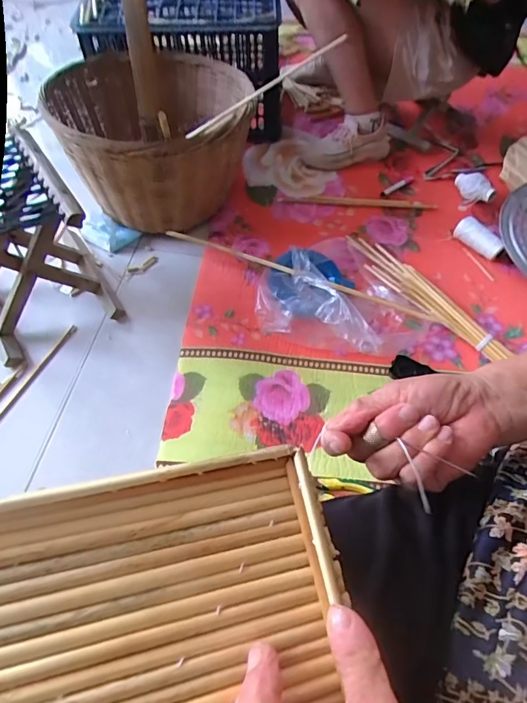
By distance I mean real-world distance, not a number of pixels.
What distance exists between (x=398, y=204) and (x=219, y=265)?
17.67 inches

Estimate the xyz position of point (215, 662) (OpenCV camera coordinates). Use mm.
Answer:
(-21, 138, 193)

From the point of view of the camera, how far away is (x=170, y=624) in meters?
0.20

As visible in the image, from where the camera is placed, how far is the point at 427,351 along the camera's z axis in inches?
31.66

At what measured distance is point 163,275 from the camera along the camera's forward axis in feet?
2.93

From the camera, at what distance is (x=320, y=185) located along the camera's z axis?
1.02m

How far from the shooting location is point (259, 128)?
104.0 cm

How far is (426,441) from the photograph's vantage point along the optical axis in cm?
27.9

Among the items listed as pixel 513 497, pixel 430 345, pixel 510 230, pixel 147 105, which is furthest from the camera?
pixel 510 230

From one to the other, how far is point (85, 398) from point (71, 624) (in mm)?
609

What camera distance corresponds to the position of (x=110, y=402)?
74.2 cm

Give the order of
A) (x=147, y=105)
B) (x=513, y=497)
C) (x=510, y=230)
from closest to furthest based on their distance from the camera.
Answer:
(x=513, y=497)
(x=147, y=105)
(x=510, y=230)

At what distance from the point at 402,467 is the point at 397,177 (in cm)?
95.1

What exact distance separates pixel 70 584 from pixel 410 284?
0.80 meters

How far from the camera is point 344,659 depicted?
0.18m

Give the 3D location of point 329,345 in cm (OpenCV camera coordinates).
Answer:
(12.1, -1.0, 79.1)

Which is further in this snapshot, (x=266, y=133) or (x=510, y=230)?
(x=266, y=133)

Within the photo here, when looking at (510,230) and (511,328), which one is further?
(510,230)

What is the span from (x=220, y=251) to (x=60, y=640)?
2.541 ft

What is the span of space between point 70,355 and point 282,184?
609 mm

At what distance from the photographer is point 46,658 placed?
0.18 m

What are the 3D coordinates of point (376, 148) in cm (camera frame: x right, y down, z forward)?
(27.3, -49.0, 105.0)

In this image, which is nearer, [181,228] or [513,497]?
[513,497]
